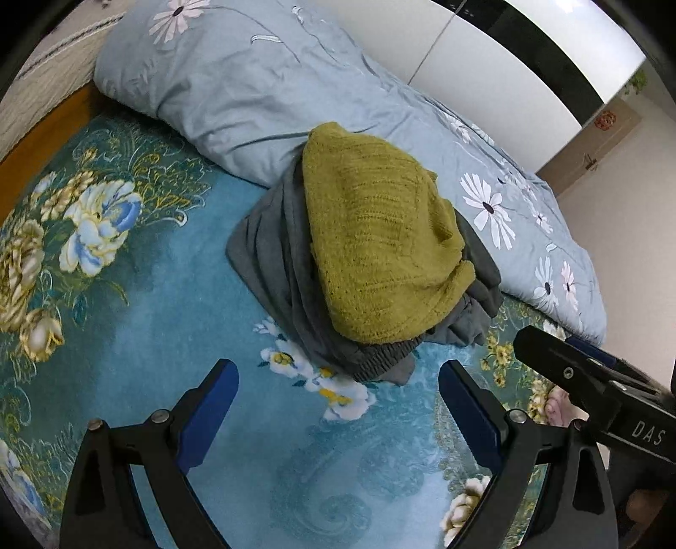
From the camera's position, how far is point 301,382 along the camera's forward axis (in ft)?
1.101

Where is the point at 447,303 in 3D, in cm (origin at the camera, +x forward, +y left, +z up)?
(37.1, -16.8, -2.0)

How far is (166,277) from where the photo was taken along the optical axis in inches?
12.81

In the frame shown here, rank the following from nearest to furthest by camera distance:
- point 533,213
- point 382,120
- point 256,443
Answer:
point 256,443 < point 382,120 < point 533,213

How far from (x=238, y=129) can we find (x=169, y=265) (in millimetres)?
284

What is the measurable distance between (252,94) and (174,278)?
0.372 meters

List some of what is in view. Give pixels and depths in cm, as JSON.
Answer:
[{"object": "rolled pale-blue duvet", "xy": [237, 80], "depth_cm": 35.4}, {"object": "teal floral bedspread", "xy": [148, 321], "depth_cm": 29.3}]

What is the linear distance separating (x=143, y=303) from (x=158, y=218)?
15.2 centimetres

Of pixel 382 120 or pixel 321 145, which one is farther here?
pixel 382 120

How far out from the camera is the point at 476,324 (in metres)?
0.439

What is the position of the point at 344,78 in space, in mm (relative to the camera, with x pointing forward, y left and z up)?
(502, -19, 540)

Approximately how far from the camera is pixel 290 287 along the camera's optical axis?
0.356 m

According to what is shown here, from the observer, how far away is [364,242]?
29.2 cm

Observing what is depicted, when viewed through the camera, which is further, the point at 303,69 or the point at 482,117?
the point at 482,117

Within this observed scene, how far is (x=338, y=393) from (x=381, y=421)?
0.080 m

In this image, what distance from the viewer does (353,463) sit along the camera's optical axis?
30.6 centimetres

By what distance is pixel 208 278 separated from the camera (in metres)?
0.349

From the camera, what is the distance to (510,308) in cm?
54.5
